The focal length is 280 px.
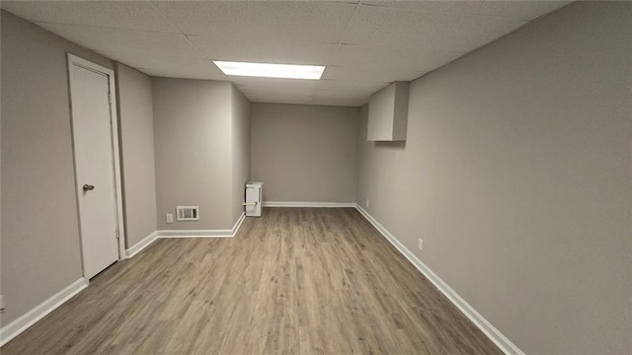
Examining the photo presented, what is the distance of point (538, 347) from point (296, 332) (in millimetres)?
1564

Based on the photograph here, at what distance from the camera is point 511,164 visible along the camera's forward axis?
1915 mm

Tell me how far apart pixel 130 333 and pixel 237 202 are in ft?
8.82

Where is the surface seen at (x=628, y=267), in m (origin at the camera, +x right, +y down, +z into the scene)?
(1.42, 0.41, 1.26)

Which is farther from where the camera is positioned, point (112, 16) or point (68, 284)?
point (68, 284)

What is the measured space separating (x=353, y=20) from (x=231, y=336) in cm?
238

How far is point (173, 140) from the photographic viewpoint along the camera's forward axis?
12.6 ft

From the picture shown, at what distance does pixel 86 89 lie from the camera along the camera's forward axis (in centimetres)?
263

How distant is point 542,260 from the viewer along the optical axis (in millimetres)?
1676

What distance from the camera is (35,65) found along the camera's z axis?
2.07m

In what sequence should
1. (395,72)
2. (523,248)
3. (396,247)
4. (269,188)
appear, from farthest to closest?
(269,188), (396,247), (395,72), (523,248)

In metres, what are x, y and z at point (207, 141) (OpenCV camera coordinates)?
(-1.53, -0.51, 3.92)

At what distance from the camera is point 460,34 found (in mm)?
1979

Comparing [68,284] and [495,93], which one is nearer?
[495,93]

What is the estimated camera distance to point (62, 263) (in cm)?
234

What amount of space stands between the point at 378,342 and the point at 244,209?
376 cm

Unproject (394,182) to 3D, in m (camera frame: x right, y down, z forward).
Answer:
(1.15, 0.08, 4.04)

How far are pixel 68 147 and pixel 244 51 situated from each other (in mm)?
1735

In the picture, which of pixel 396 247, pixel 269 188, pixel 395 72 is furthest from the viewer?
pixel 269 188

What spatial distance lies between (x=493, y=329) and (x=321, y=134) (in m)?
4.71

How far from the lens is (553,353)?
160 cm

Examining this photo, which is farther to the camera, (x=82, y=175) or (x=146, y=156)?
(x=146, y=156)

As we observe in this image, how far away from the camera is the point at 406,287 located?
9.18ft
